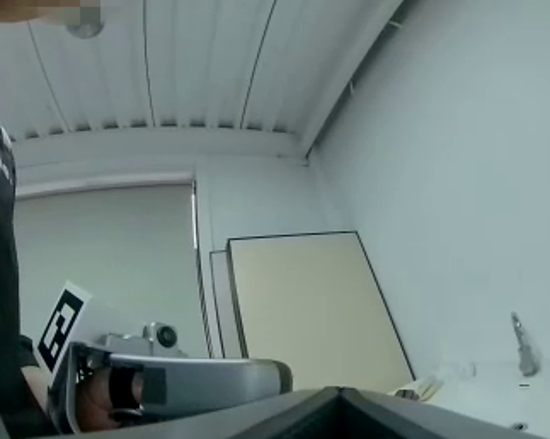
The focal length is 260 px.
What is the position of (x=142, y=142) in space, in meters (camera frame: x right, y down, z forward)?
(-1.080, -0.632, 2.095)

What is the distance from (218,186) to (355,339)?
1.50 metres

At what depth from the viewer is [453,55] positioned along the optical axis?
0.95 meters

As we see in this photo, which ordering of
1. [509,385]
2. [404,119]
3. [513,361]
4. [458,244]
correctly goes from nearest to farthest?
[509,385]
[513,361]
[458,244]
[404,119]

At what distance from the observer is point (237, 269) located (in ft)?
4.74

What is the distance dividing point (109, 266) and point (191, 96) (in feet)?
4.39

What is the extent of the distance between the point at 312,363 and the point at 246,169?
159.7 centimetres

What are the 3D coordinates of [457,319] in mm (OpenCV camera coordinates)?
(813, 442, 909)

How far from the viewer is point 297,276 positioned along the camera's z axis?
58.06 inches

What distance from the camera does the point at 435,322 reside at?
3.390ft

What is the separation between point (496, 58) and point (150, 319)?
232.4 centimetres

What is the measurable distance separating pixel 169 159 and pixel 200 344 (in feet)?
4.63

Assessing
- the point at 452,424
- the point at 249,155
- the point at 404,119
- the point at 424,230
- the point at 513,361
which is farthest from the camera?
the point at 249,155

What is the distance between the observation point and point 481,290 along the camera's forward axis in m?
0.81

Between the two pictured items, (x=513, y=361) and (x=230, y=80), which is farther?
(x=230, y=80)

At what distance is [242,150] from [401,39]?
4.739 ft

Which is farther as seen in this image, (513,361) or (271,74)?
(271,74)

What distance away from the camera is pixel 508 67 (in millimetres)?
694

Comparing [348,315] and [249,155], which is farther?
[249,155]

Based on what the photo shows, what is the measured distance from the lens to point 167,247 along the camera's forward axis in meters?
1.90

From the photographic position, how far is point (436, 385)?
2.622 feet

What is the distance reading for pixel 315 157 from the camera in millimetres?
2344

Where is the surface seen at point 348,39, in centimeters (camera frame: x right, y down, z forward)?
(41.9, -123.7, 157.1)
